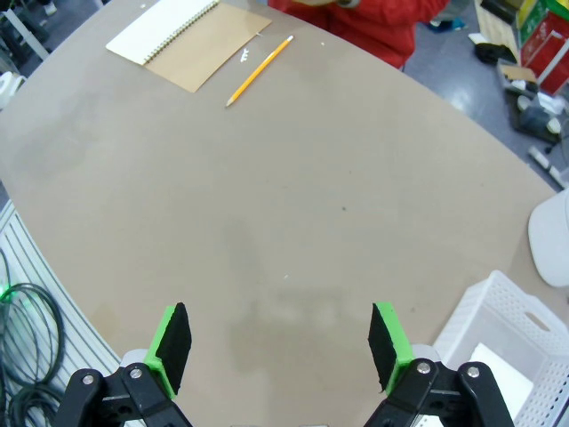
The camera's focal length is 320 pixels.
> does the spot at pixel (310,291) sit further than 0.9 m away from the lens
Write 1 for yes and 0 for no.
0
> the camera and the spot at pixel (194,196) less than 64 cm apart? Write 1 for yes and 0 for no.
1
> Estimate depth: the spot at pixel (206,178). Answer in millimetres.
430
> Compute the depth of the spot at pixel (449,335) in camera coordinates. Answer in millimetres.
318
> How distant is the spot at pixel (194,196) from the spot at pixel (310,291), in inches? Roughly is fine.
8
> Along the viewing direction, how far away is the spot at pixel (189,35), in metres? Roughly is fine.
0.52
